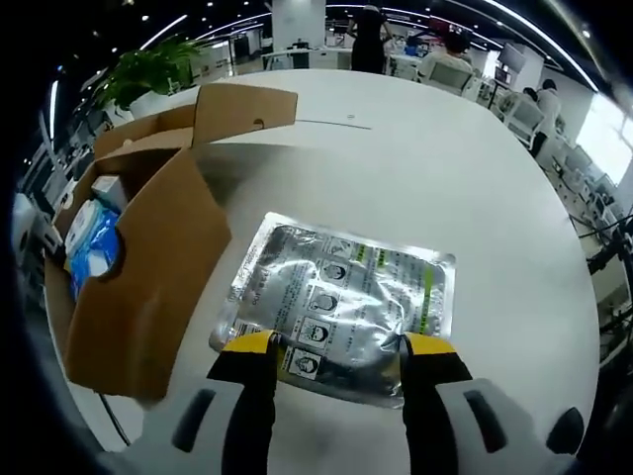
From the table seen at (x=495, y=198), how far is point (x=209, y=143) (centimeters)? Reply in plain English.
It's about 42.0 centimeters.
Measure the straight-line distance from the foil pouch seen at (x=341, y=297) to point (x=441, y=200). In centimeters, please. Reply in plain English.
14.8 centimeters
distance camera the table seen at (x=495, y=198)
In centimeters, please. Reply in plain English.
I'd estimate 20.6 centimeters.
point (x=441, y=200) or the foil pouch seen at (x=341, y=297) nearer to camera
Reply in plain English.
The foil pouch seen at (x=341, y=297) is nearer.
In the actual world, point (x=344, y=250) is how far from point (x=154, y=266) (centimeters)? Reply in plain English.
roughly 12.4 centimeters
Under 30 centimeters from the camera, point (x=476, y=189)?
Yes
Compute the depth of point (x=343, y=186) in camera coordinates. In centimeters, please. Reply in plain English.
It's roughly 19.8 centimeters from the lens.
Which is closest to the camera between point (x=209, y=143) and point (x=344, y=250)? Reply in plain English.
Point (x=344, y=250).
